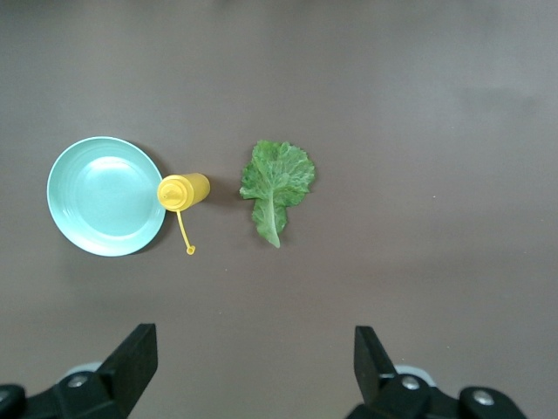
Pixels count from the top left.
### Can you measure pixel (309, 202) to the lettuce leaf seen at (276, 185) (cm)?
6.8

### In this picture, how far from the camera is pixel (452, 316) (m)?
0.609

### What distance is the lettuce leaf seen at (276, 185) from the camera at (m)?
0.551

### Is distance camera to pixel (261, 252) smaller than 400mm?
Nope

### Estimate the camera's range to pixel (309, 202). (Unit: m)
0.580

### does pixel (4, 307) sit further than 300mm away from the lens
Yep

